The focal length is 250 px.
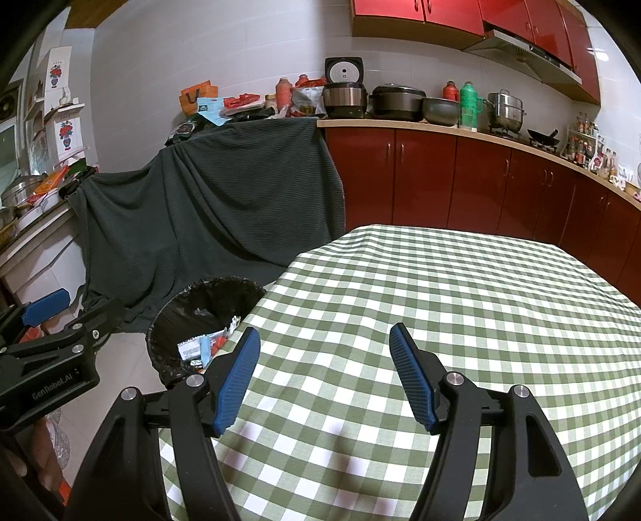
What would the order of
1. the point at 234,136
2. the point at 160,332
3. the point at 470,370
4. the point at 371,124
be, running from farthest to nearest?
the point at 234,136 > the point at 371,124 > the point at 160,332 > the point at 470,370

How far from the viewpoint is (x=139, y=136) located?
153.9 cm

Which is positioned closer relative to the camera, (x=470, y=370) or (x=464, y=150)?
(x=470, y=370)

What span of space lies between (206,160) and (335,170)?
2.439 ft

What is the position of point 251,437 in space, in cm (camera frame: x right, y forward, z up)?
(-5.6, 15.2, -12.9)

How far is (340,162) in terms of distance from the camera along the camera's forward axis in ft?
3.86

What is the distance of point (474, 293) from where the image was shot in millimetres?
273

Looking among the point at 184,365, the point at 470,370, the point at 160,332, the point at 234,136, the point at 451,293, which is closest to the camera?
the point at 470,370

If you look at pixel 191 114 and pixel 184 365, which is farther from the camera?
pixel 191 114

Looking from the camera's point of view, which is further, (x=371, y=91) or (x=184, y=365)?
(x=371, y=91)

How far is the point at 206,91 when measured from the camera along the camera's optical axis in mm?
1277

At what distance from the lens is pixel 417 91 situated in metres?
1.05

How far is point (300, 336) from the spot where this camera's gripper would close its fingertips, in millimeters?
119

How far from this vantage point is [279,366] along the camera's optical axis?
0.695ft

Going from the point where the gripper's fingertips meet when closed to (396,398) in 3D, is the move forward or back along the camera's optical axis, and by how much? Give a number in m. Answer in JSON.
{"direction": "forward", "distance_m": 0.051}

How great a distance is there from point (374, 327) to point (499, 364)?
0.465ft

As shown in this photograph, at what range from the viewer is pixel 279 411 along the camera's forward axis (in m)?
0.17

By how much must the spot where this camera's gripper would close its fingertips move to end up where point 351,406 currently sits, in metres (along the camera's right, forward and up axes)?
(0.021, 0.048, -0.074)

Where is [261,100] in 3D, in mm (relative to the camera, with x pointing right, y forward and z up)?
(-390, 1243, 1062)

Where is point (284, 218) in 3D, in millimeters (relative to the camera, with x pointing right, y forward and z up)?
(-221, 1333, 285)

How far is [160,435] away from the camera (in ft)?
0.46

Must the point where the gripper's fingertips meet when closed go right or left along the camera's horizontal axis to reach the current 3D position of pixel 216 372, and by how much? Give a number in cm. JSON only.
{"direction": "left", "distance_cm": 4.0}

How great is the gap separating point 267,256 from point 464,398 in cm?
139.7

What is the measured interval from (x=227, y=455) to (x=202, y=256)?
1.43 metres

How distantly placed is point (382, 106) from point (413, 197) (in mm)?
595

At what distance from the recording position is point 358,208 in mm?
1315

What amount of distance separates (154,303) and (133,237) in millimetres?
419
